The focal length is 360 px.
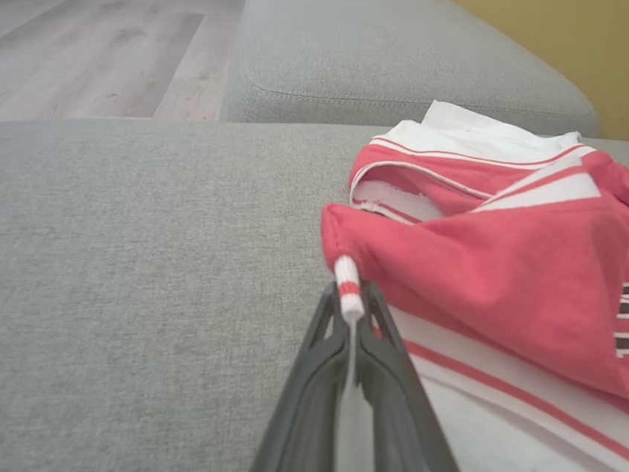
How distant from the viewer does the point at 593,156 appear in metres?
0.222

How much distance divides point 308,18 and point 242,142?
0.444 meters

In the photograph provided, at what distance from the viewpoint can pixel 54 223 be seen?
0.192 meters

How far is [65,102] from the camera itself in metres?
1.136

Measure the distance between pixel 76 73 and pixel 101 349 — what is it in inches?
58.24

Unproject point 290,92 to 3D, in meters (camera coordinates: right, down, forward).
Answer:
(-0.028, -0.174, 0.455)

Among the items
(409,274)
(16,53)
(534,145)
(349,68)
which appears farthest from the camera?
(16,53)

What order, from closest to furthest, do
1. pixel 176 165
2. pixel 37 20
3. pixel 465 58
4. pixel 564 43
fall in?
pixel 176 165 < pixel 465 58 < pixel 564 43 < pixel 37 20

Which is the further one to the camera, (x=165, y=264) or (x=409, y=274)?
(x=165, y=264)

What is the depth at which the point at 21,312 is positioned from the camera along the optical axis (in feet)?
0.492

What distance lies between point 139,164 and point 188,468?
0.617ft

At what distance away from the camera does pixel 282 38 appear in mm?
539

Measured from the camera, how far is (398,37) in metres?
0.548

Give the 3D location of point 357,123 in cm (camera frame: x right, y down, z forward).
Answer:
(5.5, -14.0, 46.0)

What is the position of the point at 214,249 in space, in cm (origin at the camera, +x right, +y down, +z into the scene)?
(-4.7, 0.7, 17.8)

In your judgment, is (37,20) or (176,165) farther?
(37,20)

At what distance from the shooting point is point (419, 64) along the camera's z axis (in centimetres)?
49.6

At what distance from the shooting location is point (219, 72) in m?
1.389

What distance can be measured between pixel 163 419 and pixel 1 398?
56 millimetres

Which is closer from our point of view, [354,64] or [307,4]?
[354,64]

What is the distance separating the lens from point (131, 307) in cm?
15.2

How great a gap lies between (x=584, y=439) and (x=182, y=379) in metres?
0.135

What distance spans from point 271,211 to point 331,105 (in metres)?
0.297
